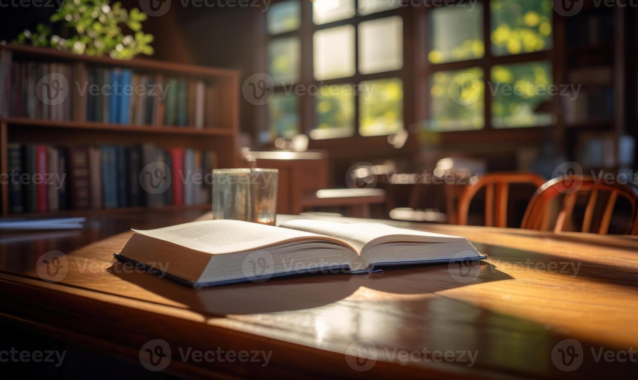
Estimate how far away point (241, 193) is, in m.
1.00
